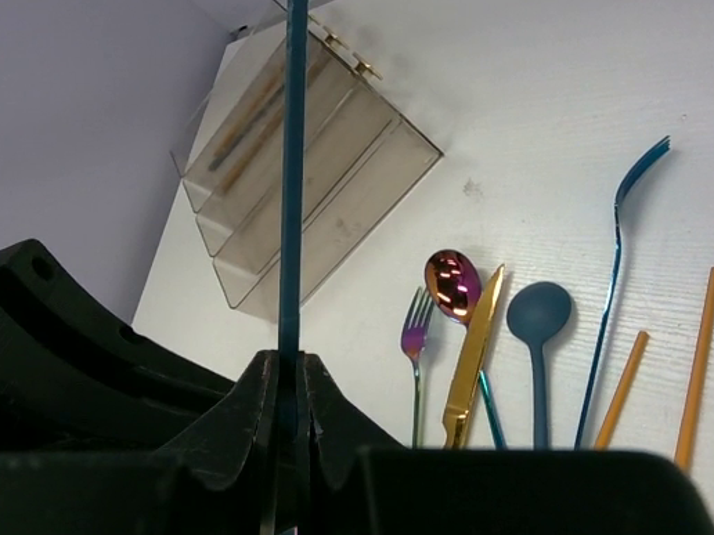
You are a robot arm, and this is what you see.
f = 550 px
depth of the blue spoon near (538,311) Answer: Estimated at 34.6 cm.
The blue spoon near (538,311) is on the left or the right of the end effector? Answer: I'd say right.
Estimate the straight-line distance from the gripper tips to the copper knife near (460,404). Answer: 25.7 cm away.
The iridescent fork near (413,339) sits on which side of the fingers, left or right? Answer: Right, judging by the image.
